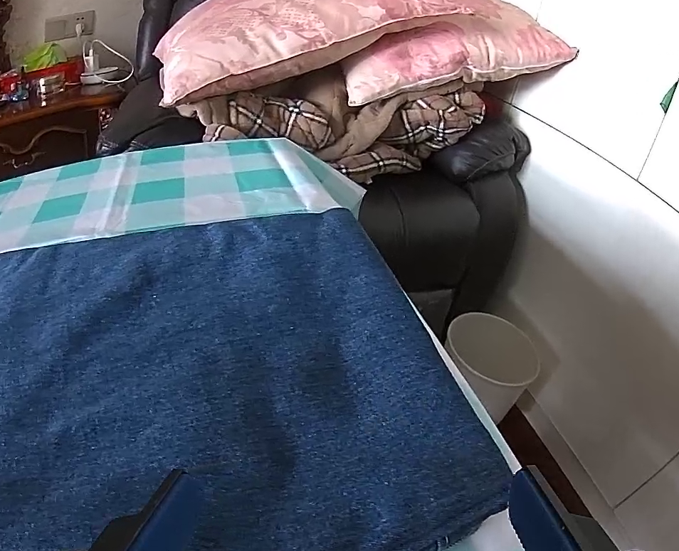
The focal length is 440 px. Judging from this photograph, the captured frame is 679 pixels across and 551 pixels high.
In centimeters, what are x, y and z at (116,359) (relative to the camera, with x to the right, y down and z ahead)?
(-11.4, 3.8, 20.0)

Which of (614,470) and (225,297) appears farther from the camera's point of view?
(614,470)

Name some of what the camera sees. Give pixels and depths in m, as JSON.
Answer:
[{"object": "bin", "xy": [492, 361], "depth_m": 0.969}, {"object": "denim pants", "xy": [183, 400], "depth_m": 0.183}, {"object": "black armchair", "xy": [446, 208], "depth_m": 0.862}, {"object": "pink pillows", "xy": [346, 23], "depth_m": 0.665}]

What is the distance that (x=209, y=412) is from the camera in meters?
0.18

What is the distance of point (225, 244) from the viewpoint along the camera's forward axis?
25.5 cm

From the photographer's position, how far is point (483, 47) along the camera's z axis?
75.9 cm

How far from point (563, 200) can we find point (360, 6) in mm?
574

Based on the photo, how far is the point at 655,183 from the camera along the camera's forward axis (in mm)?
646

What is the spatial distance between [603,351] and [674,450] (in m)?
0.26

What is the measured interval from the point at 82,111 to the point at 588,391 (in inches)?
54.58

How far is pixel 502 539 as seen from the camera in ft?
0.57

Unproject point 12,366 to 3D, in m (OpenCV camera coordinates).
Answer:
(-0.180, 0.039, 0.188)

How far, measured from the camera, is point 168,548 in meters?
0.08

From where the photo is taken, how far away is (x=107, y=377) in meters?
0.19

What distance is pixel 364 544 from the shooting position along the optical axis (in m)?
0.13

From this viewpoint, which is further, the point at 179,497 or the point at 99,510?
the point at 99,510

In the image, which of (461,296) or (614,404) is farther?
(461,296)

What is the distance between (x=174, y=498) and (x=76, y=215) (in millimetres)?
390
